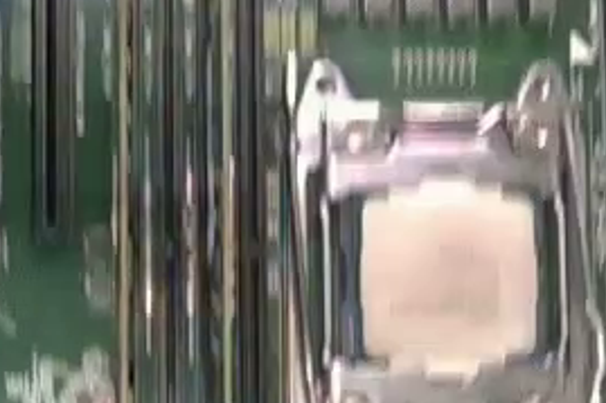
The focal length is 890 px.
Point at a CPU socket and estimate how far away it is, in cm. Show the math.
Pixel: (444, 316)
Edges: (296, 270), (591, 270)
Span in pixels = 591 - 296 = 295 px
True span ~ 7.3 cm
Depth = focal length * true span / span in pixels = 890 * 7.3 / 295 = 22.0 cm
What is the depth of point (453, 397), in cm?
21.6
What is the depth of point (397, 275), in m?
0.215
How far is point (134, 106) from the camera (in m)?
0.220
